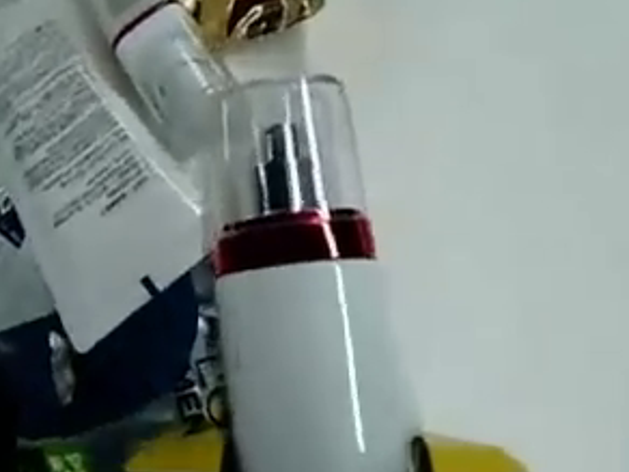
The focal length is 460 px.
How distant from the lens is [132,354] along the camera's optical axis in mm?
122

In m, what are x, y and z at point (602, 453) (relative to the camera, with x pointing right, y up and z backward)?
(0.093, -0.071, -0.113)

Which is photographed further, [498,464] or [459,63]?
[459,63]

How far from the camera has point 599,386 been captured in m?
0.119

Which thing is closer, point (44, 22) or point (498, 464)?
point (498, 464)

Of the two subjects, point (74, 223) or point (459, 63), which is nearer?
point (74, 223)

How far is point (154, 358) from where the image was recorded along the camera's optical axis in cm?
12.3

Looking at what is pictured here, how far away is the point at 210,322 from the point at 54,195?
0.201 feet

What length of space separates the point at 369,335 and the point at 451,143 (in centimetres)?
7.7

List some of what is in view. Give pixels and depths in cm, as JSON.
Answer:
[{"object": "small white bottle", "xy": [138, 20], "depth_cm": 12.5}, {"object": "white pump bottle", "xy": [304, 365], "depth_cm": 8.8}, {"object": "white round table", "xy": [617, 149], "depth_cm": 13.8}, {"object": "white tube", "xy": [57, 139], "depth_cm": 12.4}]

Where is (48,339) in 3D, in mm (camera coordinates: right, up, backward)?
(-86, -33, -125)

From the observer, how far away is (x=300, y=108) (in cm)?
10.6

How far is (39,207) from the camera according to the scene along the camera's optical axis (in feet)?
0.396

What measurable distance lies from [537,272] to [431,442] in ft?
0.215

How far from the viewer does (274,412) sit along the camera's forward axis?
0.088 metres

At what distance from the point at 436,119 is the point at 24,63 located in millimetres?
144

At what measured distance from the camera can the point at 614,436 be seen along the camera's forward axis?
0.114 meters

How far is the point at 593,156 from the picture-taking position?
138 mm
